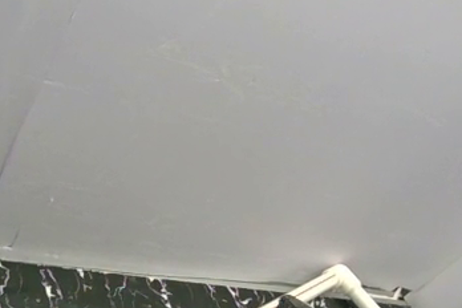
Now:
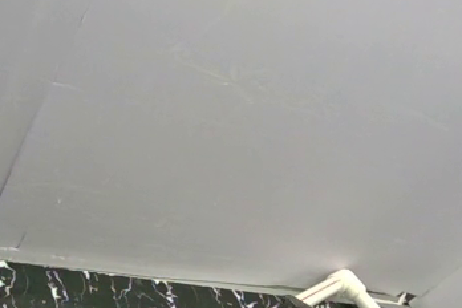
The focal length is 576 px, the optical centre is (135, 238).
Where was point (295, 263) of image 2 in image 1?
[289, 259]
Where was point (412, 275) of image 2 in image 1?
[406, 270]
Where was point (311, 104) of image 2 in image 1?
[303, 99]
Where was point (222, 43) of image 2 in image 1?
[213, 39]
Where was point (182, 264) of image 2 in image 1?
[176, 262]
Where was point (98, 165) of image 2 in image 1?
[91, 163]
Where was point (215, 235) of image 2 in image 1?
[209, 232]
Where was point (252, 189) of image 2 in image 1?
[246, 185]
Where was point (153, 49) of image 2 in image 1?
[144, 46]
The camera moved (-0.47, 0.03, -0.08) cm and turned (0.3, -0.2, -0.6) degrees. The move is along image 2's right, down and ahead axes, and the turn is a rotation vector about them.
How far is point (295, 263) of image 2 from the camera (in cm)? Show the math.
Match in image 1: (289, 259)
Lens distortion: small
With the camera's turn undone = (289, 259) rotated by (-0.3, 0.2, 0.6) degrees = (291, 264)
Disparity in x = 291 - 295 = -4 px, too small to triangulate
Depth ≈ 84.2 cm
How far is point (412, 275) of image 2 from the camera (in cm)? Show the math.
Match in image 1: (406, 270)
Lens distortion: small
With the camera's turn undone = (406, 270) rotated by (-0.3, 0.2, 0.6) degrees = (408, 276)
Disparity in x = 408 - 412 = -4 px, too small to triangulate
Depth ≈ 94.6 cm
